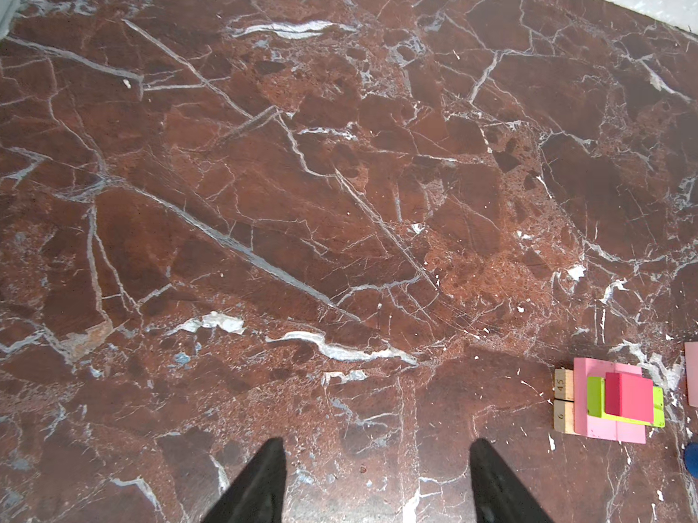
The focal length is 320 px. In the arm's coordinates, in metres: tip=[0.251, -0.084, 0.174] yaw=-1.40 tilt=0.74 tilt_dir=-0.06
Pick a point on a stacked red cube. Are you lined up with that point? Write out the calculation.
Stacked red cube: at (629, 398)
Spot straight below the gripper: (334, 402)
Error right in the picture: about 0.217 m
Error up in the picture: about 0.003 m
Picture right, in the arm's axes = (cos(yaw), sin(yaw)) = (cos(-1.40), sin(-1.40)) = (0.170, -0.985)
Picture up, in the arm's axes = (-sin(yaw), cos(yaw)) = (0.985, 0.170)
Move = error right * picture right + error up * picture up = 0.217 * (0.170, -0.985) + 0.003 * (0.985, 0.170) = (0.040, -0.213) m
Goal = tip + move = (0.251, -0.084) + (0.040, -0.213) = (0.291, -0.297) m
Distance to move = sqrt(0.040^2 + (-0.213)^2) = 0.217 m
Lined up (within 0.02 m)? 0.217 >= 0.02, so no
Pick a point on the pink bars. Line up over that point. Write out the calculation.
Pink bars: at (615, 435)
Spot straight below the gripper: (334, 402)
Error right in the picture: about 0.232 m
Error up in the picture: about -0.028 m
Picture right, in the arm's axes = (cos(yaw), sin(yaw)) = (cos(-1.40), sin(-1.40)) = (0.170, -0.985)
Picture up, in the arm's axes = (-sin(yaw), cos(yaw)) = (0.985, 0.170)
Move = error right * picture right + error up * picture up = 0.232 * (0.170, -0.985) + (-0.028) * (0.985, 0.170) = (0.012, -0.233) m
Goal = tip + move = (0.251, -0.084) + (0.012, -0.233) = (0.263, -0.317) m
Distance to move = sqrt(0.012^2 + (-0.233)^2) = 0.233 m
Already lined up (within 0.02 m)? 0.233 >= 0.02, so no
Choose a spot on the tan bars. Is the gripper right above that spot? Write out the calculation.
Tan bars: at (562, 401)
Spot straight below the gripper: (334, 402)
Error right in the picture: about 0.201 m
Error up in the picture: about -0.003 m
Picture right, in the arm's axes = (cos(yaw), sin(yaw)) = (cos(-1.40), sin(-1.40)) = (0.170, -0.985)
Picture up, in the arm's axes = (-sin(yaw), cos(yaw)) = (0.985, 0.170)
Move = error right * picture right + error up * picture up = 0.201 * (0.170, -0.985) + (-0.003) * (0.985, 0.170) = (0.031, -0.198) m
Goal = tip + move = (0.251, -0.084) + (0.031, -0.198) = (0.282, -0.282) m
Distance to move = sqrt(0.031^2 + (-0.198)^2) = 0.200 m
Lined up (within 0.02 m)? 0.200 >= 0.02, so no
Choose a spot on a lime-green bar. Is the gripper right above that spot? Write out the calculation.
Lime-green bar: at (594, 395)
Spot straight below the gripper: (334, 402)
Error right in the picture: about 0.208 m
Error up in the picture: about 0.004 m
Picture right, in the arm's axes = (cos(yaw), sin(yaw)) = (cos(-1.40), sin(-1.40)) = (0.170, -0.985)
Picture up, in the arm's axes = (-sin(yaw), cos(yaw)) = (0.985, 0.170)
Move = error right * picture right + error up * picture up = 0.208 * (0.170, -0.985) + 0.004 * (0.985, 0.170) = (0.039, -0.204) m
Goal = tip + move = (0.251, -0.084) + (0.039, -0.204) = (0.290, -0.288) m
Distance to move = sqrt(0.039^2 + (-0.204)^2) = 0.208 m
Lined up (within 0.02 m)? 0.208 >= 0.02, so no
